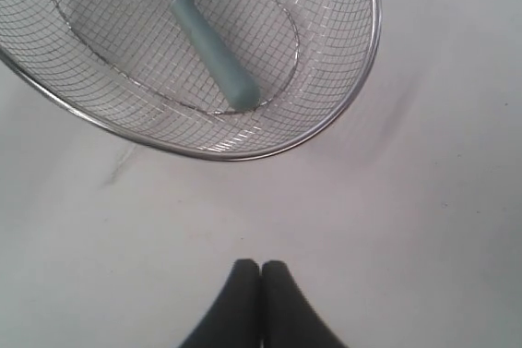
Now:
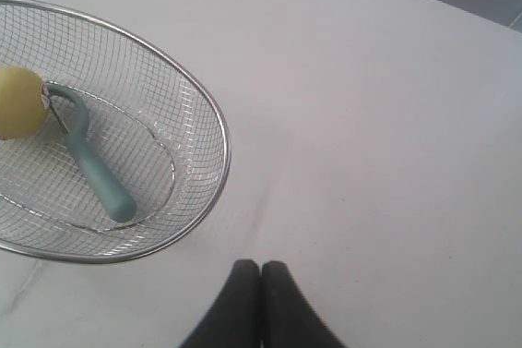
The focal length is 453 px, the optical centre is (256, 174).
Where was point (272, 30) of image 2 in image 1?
out of view
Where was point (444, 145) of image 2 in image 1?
out of view
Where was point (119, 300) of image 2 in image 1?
[227, 194]
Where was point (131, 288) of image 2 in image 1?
[240, 183]
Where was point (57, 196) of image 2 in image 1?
[164, 66]
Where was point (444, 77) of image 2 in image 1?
out of view
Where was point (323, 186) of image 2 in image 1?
[490, 82]
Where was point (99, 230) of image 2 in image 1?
[209, 112]
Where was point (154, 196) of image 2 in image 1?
[272, 77]
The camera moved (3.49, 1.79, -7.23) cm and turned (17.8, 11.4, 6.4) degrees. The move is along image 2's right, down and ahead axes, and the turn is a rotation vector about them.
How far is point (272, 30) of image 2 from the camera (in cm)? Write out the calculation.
In image 1: out of view, so can't triangulate
Estimated depth: about 53.4 cm
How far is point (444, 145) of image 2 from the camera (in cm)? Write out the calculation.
In image 1: out of view, so can't triangulate
Estimated depth: about 49.9 cm
